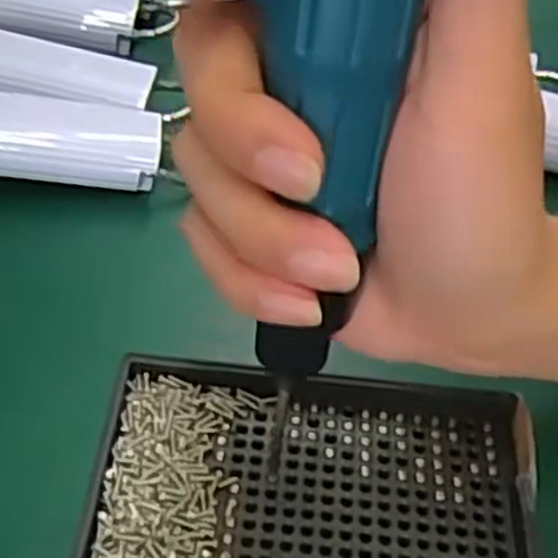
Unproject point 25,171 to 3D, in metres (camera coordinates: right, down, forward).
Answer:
(-0.112, -0.047, 0.375)

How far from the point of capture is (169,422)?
10.87 inches

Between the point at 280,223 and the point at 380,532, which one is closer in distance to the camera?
the point at 280,223

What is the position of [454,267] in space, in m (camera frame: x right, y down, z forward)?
(0.042, -0.003, 0.206)

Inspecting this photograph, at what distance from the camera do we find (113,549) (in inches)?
9.42

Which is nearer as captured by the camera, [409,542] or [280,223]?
[280,223]

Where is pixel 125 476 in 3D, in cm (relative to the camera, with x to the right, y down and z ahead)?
(-4.8, 6.2, 25.9)

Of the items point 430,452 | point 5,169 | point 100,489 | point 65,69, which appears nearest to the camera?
point 100,489

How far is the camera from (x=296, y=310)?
207 millimetres

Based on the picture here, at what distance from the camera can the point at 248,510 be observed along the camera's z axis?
0.262 metres

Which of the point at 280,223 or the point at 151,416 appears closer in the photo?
the point at 280,223

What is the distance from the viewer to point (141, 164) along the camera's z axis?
38.4 centimetres

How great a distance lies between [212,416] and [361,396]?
5.4cm

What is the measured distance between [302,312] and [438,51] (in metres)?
0.066

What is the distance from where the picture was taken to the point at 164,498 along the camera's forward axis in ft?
0.834

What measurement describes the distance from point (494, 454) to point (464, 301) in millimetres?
95

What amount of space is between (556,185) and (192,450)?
0.246 meters

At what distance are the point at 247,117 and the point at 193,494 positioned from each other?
12.8 centimetres

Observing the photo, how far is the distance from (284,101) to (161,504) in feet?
0.426

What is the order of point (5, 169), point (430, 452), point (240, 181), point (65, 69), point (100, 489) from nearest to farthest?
point (240, 181) < point (100, 489) < point (430, 452) < point (5, 169) < point (65, 69)

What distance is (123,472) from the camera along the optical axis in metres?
0.259

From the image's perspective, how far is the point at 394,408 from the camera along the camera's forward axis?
29.5cm

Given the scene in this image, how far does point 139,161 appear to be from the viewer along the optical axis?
38.3 centimetres
